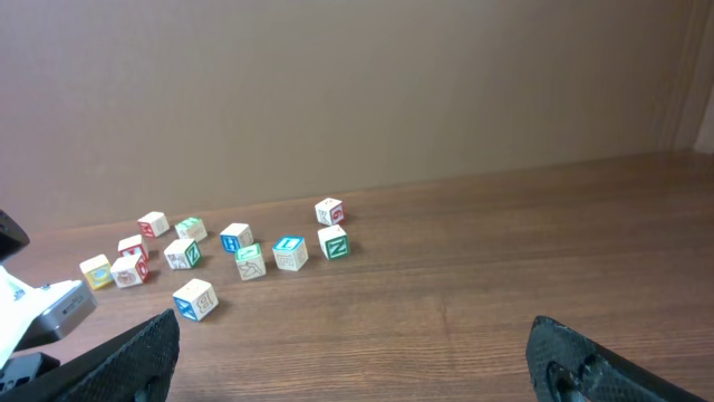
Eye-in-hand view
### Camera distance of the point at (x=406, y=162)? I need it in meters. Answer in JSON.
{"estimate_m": 0.619}

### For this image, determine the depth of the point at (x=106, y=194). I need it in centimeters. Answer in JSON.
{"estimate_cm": 65.0}

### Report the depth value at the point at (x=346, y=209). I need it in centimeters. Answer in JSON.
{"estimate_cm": 57.6}

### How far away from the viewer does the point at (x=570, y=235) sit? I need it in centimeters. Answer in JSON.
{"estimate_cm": 42.8}

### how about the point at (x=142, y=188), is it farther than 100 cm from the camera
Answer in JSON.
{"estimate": false}

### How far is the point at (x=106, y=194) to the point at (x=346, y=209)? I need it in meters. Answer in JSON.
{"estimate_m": 0.443}

